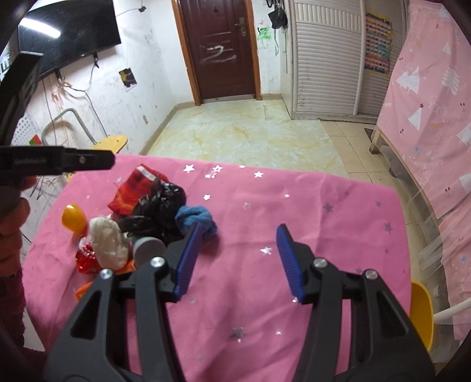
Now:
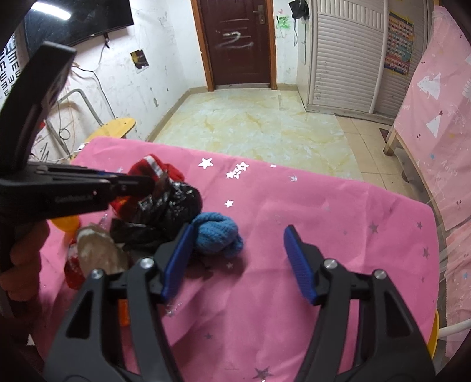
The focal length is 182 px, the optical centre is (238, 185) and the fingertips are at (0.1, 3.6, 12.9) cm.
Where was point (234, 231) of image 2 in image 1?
[209, 220]
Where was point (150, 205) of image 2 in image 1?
[147, 201]
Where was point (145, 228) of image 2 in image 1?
[144, 218]
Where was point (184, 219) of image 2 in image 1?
[172, 210]
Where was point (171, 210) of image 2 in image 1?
[163, 204]
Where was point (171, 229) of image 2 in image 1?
[162, 217]
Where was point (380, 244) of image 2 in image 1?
[336, 221]
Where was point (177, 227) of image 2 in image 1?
[167, 217]
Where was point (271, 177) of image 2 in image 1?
[240, 175]
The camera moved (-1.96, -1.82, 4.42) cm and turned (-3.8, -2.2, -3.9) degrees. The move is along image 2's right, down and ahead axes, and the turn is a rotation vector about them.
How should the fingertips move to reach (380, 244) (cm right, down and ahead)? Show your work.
Match in image 1: (336, 221)
Lens distortion: too large to triangulate
Depth ≈ 11.2 cm
Right of the camera ≈ 12.0 cm
Down from the camera ≈ 5.0 cm
From the fingertips = (right, down, depth) - fingertips = (12.0, 5.0, 11.2) - (0.1, 3.6, 12.9) = (11.9, 1.4, -1.7) cm
Between the fingers? no
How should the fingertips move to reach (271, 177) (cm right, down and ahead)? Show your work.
Match in image 1: (240, 175)
Lens distortion: small
Corrected for the turn = (240, 175) rotated by (3.8, 2.2, 3.9) degrees = (248, 163)
Parallax in x = 248 - 271 = -23 px
Pixels from centre = 248 - 238 = 10 px
Depth = (focal length × move right - pixels from centre × move ahead) / parallax = (182 × (-1.96) - 10 × 4.42) / (-23) = (-356.72 - 44.2) / (-23) = -400.92 / (-23) = 17.4 cm
Right of the camera = (x - centre x) × depth / focal length = (271 - 238) × 17.4 / 182 = 3.2 cm
Down from the camera = (y - centre y) × depth / focal length = (177 - 185) × 17.4 / 182 = -0.8 cm
From the fingertips = (right, down, depth) - fingertips = (3.2, -0.8, 17.4) - (0.1, 3.6, 12.9) = (3.1, -4.4, 4.5) cm
Between the fingers? no
